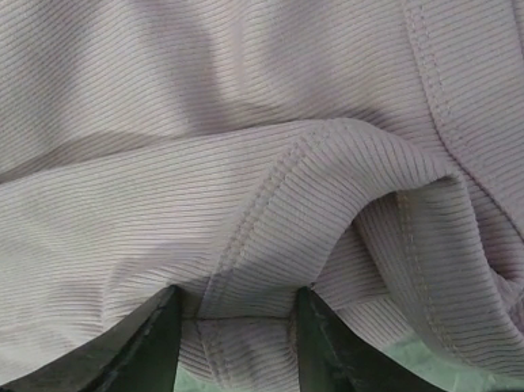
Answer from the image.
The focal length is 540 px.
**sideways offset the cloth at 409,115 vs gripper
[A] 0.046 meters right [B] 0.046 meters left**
A

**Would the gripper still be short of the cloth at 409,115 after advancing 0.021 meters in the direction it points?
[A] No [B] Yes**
B

